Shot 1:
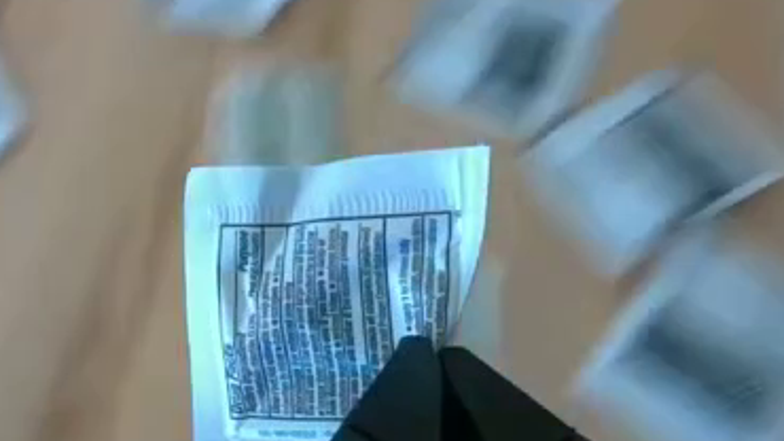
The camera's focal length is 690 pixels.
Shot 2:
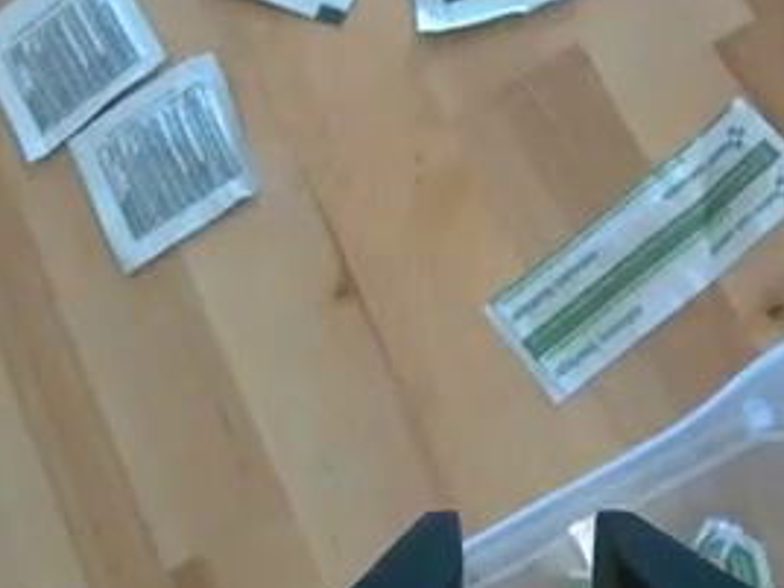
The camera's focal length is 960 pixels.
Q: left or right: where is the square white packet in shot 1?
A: Right.
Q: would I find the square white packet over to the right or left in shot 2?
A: Left.
